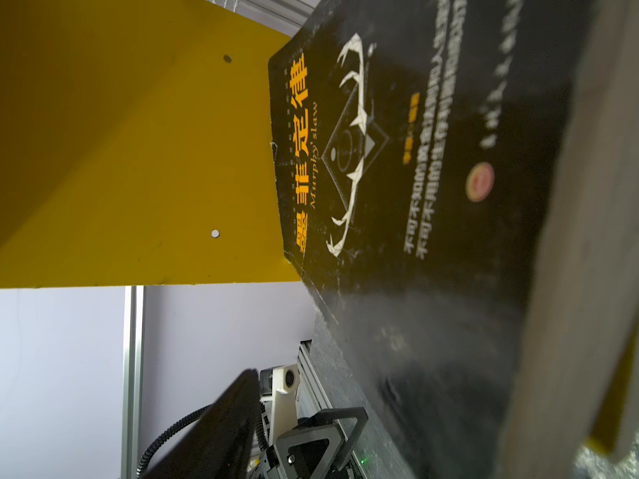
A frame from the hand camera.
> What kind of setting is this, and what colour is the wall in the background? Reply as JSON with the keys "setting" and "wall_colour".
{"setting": "indoor robot workspace", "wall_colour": "white"}
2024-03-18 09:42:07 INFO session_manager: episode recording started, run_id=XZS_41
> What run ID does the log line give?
The run ID in the log line is XZS_41.
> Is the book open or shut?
The book is shut, with its front cover showing.
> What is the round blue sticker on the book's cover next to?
It's red, not blue; it's beside the white text.
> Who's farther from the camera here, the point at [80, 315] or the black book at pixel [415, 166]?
point at [80, 315]
